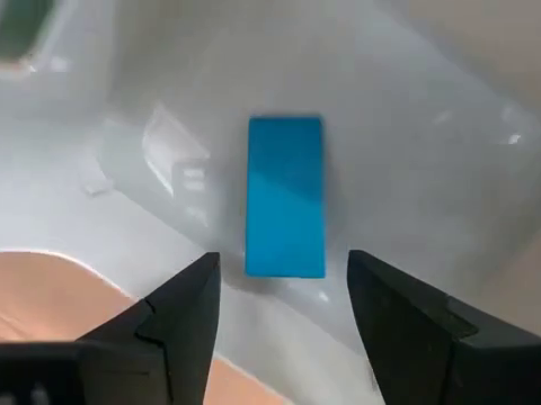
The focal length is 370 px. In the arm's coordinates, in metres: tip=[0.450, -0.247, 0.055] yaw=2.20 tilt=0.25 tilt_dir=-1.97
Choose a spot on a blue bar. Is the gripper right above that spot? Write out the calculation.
Blue bar: pixel (286, 195)
Spot straight below the gripper: (292, 243)
Error right in the picture: about -0.002 m
Error up in the picture: about 0.018 m
Picture right, in the arm's axes = (cos(yaw), sin(yaw)) = (cos(2.20), sin(2.20)) = (-0.589, 0.808)
Picture up, in the arm's axes = (-sin(yaw), cos(yaw)) = (-0.808, -0.589)
Move = error right * picture right + error up * picture up = -0.002 * (-0.589, 0.808) + 0.018 * (-0.808, -0.589) = (-0.013, -0.012) m
New position = tip + move = (0.450, -0.247) + (-0.013, -0.012) = (0.437, -0.259) m
Length of the move = sqrt((-0.013)^2 + (-0.012)^2) = 0.018 m
Lined up (within 0.02 m)? 0.018 < 0.02, so yes
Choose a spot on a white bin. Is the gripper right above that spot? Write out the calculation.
White bin: pixel (450, 135)
Spot straight below the gripper: (292, 243)
Error right in the picture: about 0.062 m
Error up in the picture: about 0.040 m
Picture right, in the arm's axes = (cos(yaw), sin(yaw)) = (cos(2.20), sin(2.20)) = (-0.589, 0.808)
Picture up, in the arm's axes = (-sin(yaw), cos(yaw)) = (-0.808, -0.589)
Move = error right * picture right + error up * picture up = 0.062 * (-0.589, 0.808) + 0.040 * (-0.808, -0.589) = (-0.069, 0.027) m
New position = tip + move = (0.450, -0.247) + (-0.069, 0.027) = (0.381, -0.220) m
Length of the move = sqrt((-0.069)^2 + 0.027^2) = 0.074 m
Lined up (within 0.02 m)? 0.074 >= 0.02, so no
